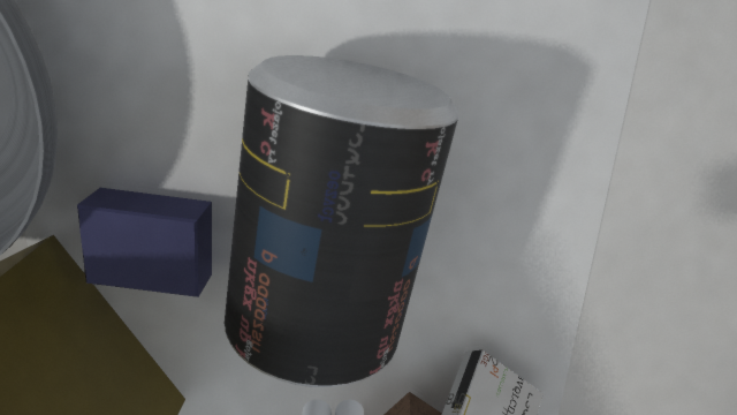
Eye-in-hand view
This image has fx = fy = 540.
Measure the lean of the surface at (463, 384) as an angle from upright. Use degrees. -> roughly 1 degree
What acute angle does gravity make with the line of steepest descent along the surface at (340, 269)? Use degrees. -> roughly 78 degrees
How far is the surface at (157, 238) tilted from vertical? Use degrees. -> roughly 90 degrees
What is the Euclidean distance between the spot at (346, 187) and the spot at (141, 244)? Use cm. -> roughly 12.0cm
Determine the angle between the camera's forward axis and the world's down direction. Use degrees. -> roughly 24 degrees
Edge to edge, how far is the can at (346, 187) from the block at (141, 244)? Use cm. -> roughly 2.1cm
